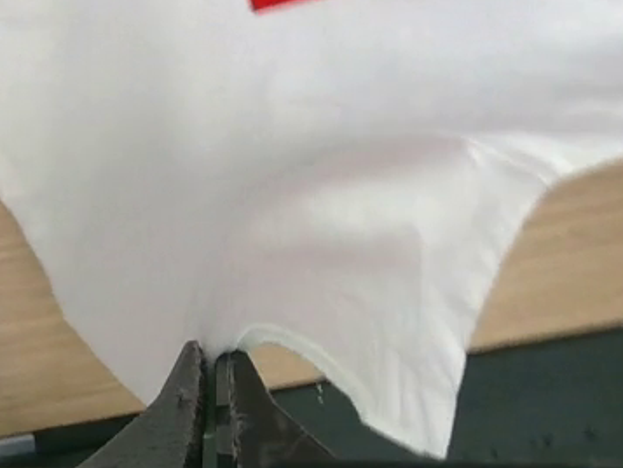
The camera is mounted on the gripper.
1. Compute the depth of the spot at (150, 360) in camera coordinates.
0.346 m
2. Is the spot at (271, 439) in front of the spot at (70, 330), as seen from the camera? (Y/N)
Y
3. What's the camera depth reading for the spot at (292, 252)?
0.337 m
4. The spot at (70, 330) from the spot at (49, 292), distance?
0.023 m
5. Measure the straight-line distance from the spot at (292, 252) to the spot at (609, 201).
0.175 m
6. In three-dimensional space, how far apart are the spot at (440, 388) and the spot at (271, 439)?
0.290 m
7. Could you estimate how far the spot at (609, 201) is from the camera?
0.385 m
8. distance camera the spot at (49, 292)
0.334 m
